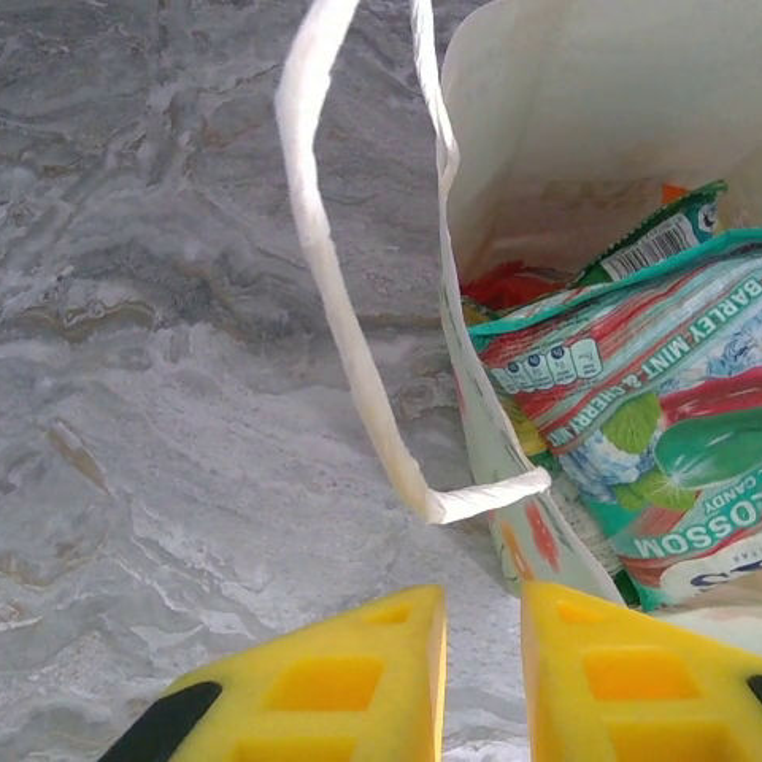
Compared with the fingertips, the green packet seen at (x=683, y=223) sits off to the side by 7.6 cm to the right.
The along-axis distance from the fingertips to the green packet seen at (x=683, y=223) works out to 16.6 cm.
